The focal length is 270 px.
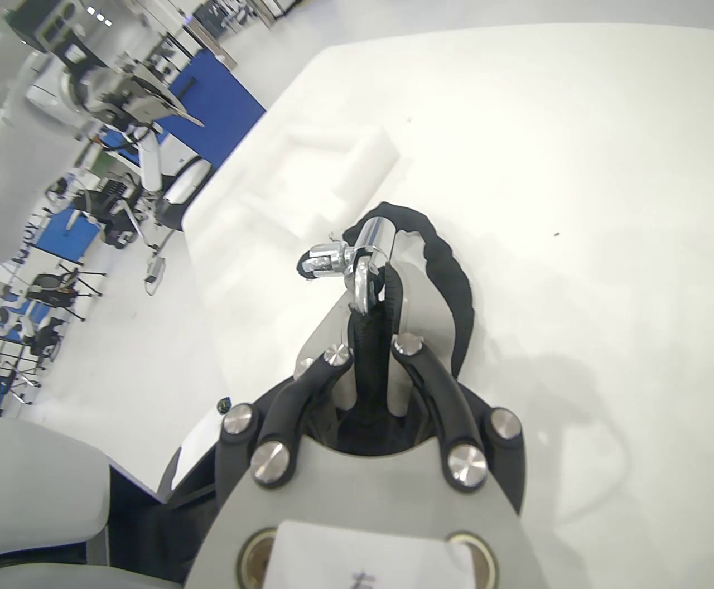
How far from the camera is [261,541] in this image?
0.045 metres

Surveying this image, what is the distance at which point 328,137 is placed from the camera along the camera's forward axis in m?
0.365

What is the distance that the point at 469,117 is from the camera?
28.9 centimetres

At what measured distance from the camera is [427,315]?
9.3cm

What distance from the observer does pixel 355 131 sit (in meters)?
0.317

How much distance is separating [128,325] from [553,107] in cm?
325.5

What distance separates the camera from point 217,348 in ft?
1.182

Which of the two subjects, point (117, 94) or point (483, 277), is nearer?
point (483, 277)

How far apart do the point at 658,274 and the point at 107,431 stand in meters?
2.917

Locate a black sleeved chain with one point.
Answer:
[456, 290]

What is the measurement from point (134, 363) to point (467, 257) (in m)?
2.707

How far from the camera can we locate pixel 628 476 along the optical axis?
0.125m

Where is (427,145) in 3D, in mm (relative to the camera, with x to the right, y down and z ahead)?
(76, -159, 306)

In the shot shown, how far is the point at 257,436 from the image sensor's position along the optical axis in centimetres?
6.7

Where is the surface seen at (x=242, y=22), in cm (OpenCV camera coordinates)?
(-231.1, -496.8, 466.2)

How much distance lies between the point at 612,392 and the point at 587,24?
0.374 metres

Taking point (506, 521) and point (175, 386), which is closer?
point (506, 521)
